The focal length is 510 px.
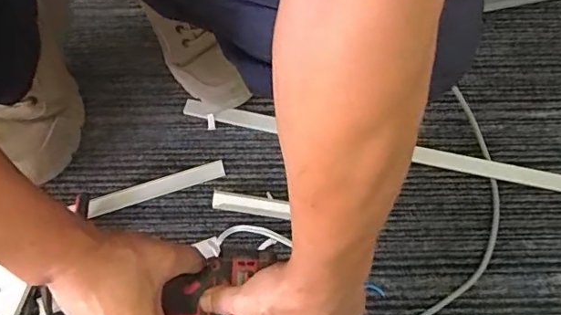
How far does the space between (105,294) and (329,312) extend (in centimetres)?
17.1

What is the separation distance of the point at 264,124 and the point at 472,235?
0.928 ft

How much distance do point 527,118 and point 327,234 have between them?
0.45 m

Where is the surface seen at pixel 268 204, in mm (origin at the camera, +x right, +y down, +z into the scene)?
(-13, 54, 607)

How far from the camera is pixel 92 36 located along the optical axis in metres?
0.70

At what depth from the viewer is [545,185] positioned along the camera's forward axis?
0.60 meters

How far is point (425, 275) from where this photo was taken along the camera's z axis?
23.00 inches

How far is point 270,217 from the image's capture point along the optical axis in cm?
60.5

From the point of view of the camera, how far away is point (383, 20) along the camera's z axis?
0.19 meters

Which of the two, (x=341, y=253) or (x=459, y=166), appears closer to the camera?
(x=341, y=253)

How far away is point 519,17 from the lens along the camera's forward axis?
2.217 feet

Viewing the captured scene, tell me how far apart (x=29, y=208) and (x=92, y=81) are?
14.11 inches

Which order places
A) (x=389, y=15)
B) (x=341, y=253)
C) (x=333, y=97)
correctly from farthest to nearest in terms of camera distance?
(x=341, y=253) → (x=333, y=97) → (x=389, y=15)

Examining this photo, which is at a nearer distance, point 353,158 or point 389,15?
point 389,15

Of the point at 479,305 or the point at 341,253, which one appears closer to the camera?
the point at 341,253

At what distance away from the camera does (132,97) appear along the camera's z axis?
2.206 feet

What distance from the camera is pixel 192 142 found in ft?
2.11

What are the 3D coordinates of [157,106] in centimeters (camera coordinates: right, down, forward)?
(-15.8, -6.7, 66.5)

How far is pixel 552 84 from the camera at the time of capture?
651mm

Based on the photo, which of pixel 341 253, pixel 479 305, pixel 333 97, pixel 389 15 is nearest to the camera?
pixel 389 15

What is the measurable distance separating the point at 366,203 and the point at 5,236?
234 millimetres

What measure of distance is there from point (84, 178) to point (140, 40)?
7.83 inches

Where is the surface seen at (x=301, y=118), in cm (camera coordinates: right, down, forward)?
(1.0, -1.9, 23.9)
